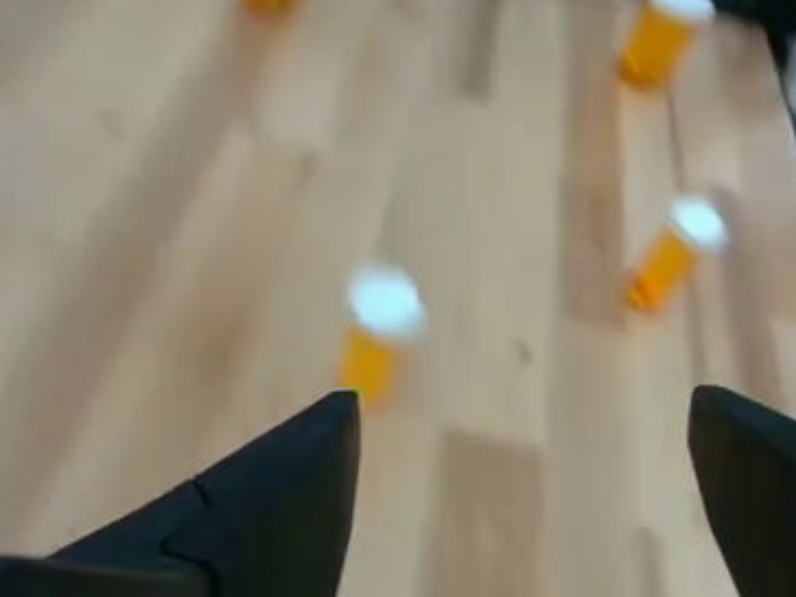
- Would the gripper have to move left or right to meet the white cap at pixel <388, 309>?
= left
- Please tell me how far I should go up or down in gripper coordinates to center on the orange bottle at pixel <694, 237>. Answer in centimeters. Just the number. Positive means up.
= -3.1
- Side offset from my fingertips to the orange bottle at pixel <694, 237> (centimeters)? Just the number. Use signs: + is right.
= 9.8
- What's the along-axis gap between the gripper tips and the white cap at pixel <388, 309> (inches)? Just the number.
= 5.7
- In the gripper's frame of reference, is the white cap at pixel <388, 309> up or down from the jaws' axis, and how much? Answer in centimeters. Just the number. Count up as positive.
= -3.7
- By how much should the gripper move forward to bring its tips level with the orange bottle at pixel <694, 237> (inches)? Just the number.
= 8.7
